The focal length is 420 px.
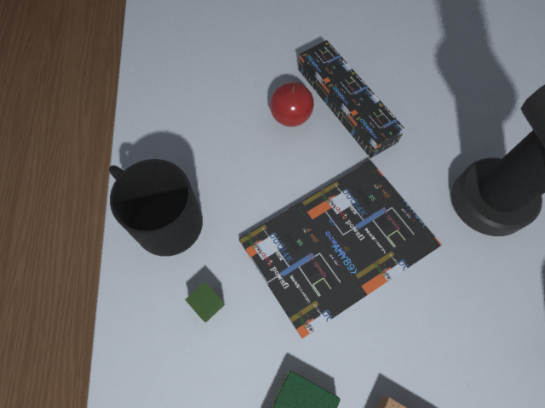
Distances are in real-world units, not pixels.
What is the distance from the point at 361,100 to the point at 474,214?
20.7 centimetres

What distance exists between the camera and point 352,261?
51.7 cm

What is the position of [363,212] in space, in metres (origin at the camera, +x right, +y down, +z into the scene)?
(0.116, 0.011, 0.542)

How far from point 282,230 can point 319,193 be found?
0.072m

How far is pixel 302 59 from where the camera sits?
610mm

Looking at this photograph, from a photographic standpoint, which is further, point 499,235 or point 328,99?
point 328,99

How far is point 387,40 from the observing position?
0.666m

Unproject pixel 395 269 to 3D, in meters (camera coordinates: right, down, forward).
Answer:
(0.149, 0.080, 0.514)

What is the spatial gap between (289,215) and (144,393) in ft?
0.890

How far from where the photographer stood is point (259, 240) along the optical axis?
0.526 m

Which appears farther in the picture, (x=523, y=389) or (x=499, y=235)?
(x=499, y=235)

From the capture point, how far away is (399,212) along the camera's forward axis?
1.781 feet

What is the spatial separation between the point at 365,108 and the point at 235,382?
38.6 cm

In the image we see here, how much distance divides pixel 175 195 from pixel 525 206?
0.440 m

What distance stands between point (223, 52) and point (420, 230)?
399 millimetres

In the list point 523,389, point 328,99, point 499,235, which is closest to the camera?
point 523,389

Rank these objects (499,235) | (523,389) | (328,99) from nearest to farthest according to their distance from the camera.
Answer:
1. (523,389)
2. (499,235)
3. (328,99)

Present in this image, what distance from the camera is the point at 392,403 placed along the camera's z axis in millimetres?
440

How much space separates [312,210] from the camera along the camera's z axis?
54.2 centimetres

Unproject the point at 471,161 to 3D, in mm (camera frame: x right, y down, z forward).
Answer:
(272, -59, 585)

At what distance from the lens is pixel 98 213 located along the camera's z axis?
1.280 meters

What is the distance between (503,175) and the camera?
1.563 ft
